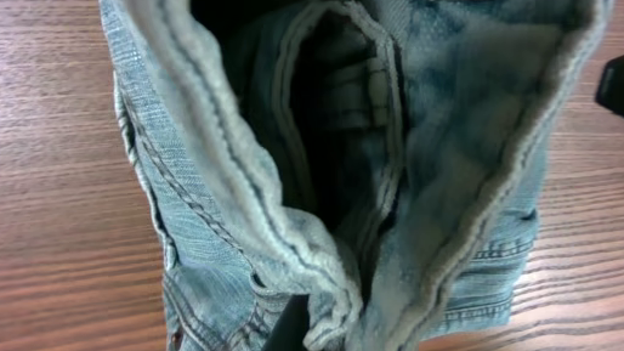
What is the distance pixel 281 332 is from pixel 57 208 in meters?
0.181

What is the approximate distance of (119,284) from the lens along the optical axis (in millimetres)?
220

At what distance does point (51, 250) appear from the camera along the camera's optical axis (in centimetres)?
21.0

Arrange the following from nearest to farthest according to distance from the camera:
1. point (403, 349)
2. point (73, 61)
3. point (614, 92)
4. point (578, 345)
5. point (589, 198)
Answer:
point (403, 349) < point (614, 92) < point (73, 61) < point (589, 198) < point (578, 345)

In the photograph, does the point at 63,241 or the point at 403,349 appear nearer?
the point at 403,349

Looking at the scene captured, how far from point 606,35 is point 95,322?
360mm

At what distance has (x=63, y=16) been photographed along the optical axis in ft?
0.621

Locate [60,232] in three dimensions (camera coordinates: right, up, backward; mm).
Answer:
(-127, -29, -209)

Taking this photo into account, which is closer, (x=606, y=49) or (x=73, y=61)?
(x=73, y=61)

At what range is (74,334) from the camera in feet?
0.725

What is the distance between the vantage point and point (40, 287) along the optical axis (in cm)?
21.3

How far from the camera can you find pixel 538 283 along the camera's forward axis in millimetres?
277

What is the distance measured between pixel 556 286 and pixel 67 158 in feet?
1.073

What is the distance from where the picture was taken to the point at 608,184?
0.891 ft

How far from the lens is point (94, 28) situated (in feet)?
0.632

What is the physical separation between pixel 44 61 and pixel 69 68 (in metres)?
0.011

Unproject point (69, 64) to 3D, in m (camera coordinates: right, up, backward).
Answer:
(-0.114, 0.052, -0.194)

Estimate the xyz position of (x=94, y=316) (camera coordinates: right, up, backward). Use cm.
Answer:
(-11.7, -7.6, -22.1)

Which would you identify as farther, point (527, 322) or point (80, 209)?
point (527, 322)

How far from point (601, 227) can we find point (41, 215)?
0.360 m

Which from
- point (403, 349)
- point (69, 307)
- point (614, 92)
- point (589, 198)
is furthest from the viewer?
point (589, 198)

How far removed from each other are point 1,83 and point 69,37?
0.121 ft

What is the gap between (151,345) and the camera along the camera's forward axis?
0.231 metres
